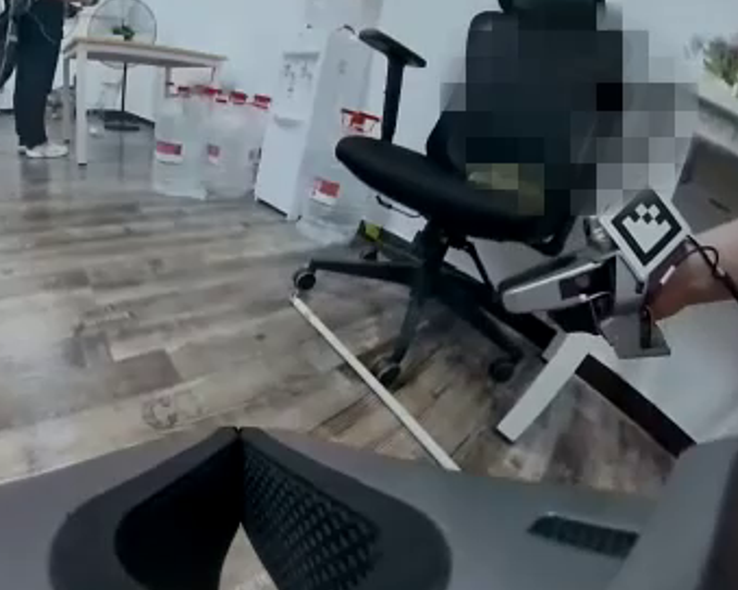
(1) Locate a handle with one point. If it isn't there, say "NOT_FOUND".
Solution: (375, 386)
